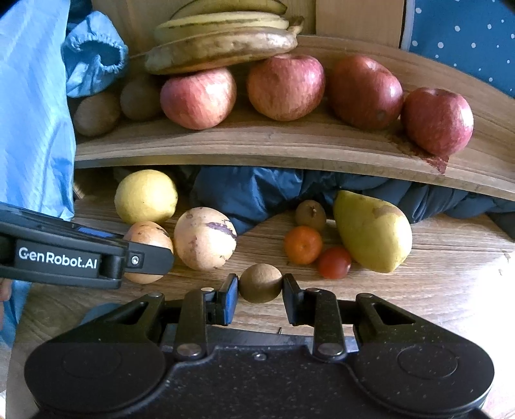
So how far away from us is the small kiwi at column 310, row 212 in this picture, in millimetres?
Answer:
about 193mm
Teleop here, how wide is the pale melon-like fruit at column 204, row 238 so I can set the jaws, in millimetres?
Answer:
about 48mm
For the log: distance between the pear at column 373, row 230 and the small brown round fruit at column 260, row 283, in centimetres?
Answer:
about 8.7cm
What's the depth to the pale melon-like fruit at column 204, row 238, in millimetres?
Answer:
about 164mm
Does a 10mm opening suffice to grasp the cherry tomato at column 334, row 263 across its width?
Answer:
no
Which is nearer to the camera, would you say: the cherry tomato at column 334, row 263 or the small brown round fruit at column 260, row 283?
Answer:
the small brown round fruit
